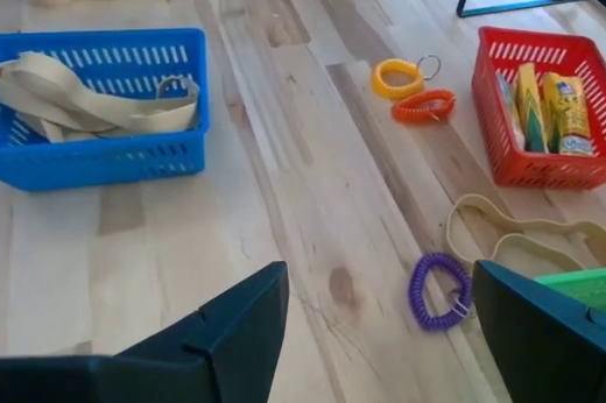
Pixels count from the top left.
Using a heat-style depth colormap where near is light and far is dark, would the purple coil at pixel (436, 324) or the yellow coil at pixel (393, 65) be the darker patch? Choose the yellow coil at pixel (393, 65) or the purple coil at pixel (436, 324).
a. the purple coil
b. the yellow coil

b

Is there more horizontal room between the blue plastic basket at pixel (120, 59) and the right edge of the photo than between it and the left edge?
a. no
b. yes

b

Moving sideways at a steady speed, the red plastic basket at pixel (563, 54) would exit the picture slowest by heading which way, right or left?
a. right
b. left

b

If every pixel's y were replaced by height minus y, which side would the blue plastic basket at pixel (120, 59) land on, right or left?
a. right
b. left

b

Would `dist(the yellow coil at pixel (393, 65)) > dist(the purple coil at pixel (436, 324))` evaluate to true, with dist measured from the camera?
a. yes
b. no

a

